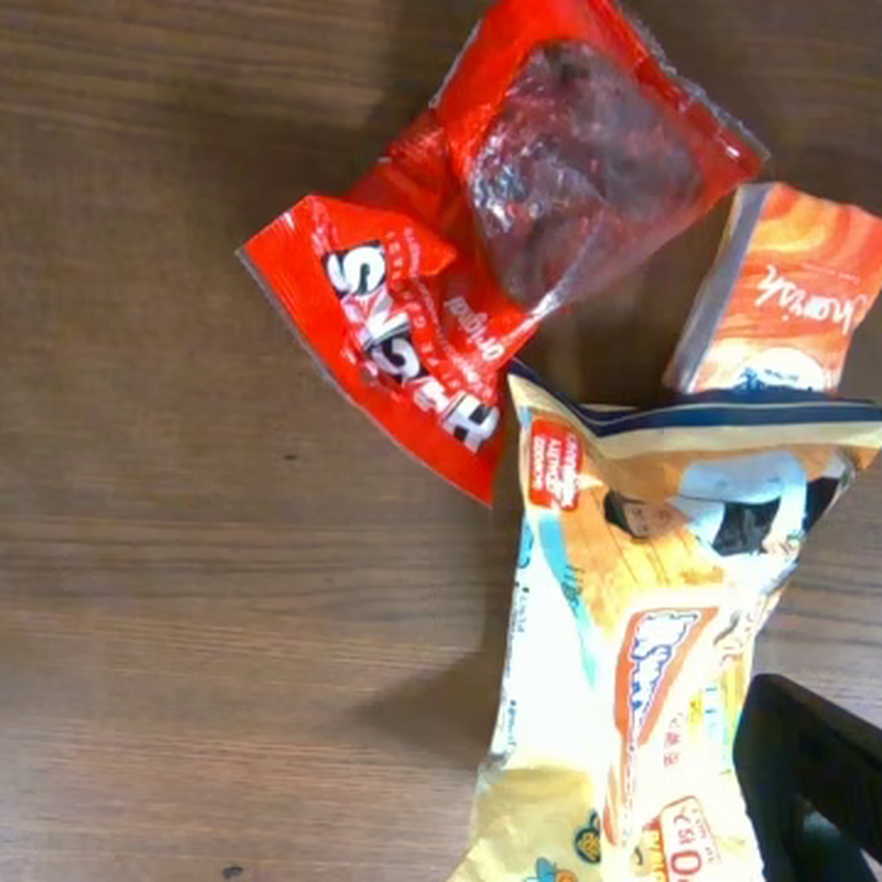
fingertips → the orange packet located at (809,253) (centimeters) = 23.9
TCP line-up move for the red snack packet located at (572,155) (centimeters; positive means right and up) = [6.7, 4.5]
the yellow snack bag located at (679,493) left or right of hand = right
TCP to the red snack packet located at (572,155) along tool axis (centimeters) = 18.5
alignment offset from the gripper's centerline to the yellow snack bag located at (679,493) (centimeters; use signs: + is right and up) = [10.2, -5.0]
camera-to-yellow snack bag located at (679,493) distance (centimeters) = 24.7
